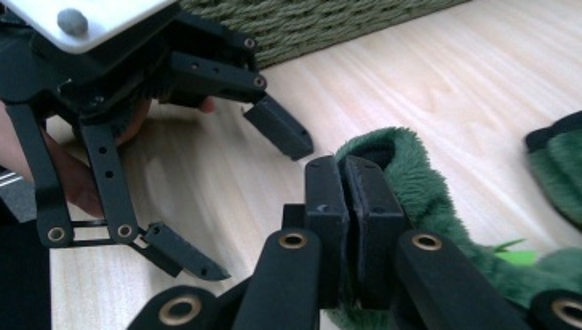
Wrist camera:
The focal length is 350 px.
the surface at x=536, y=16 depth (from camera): 26.3 cm.
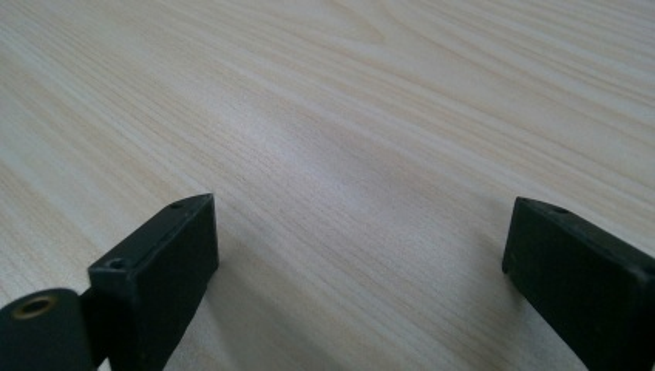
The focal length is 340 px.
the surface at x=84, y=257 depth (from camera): 10.1 cm.
